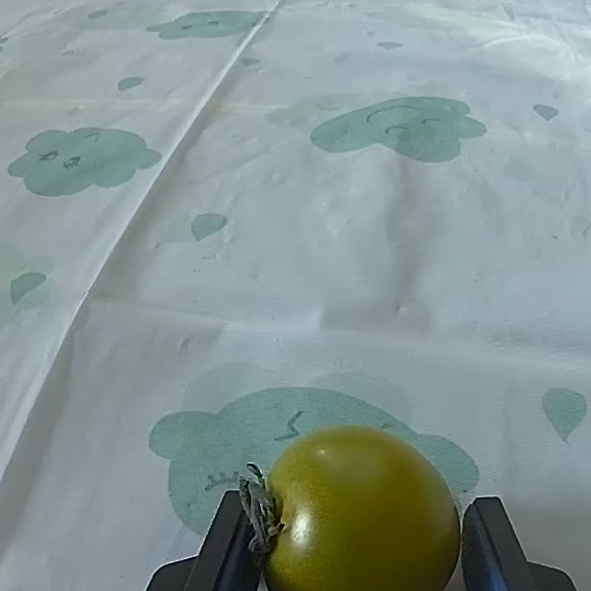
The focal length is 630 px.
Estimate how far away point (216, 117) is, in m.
0.230
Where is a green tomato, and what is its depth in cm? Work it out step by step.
Position in the image: (362, 537)
Edge pixels: (264, 556), (455, 501)
Span in pixels = √((455 - 264)² + (556 - 501)²) = 199 px
True span ≈ 3.3 cm
Distance = focal length × true span / span in pixels = 630 × 3.3 / 199 = 10.4 cm
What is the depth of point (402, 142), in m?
0.220
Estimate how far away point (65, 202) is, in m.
0.197
